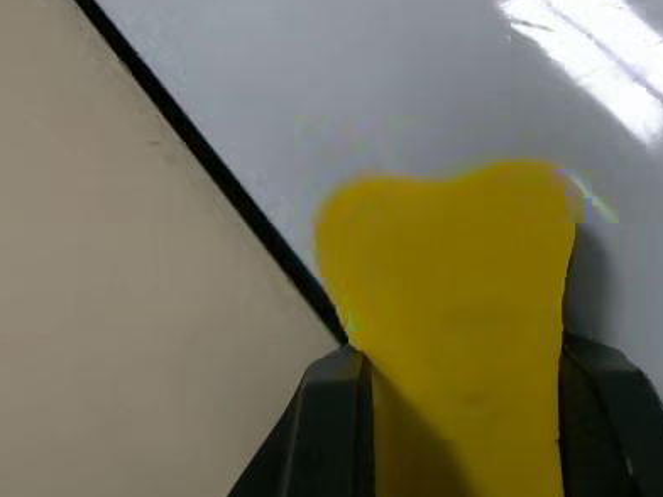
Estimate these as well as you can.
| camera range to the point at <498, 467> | 8.0 cm |
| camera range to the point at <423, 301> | 8.9 cm |
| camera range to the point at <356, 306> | 9.2 cm |
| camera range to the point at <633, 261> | 9.5 cm |
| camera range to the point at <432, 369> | 8.6 cm |
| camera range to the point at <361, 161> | 11.5 cm |
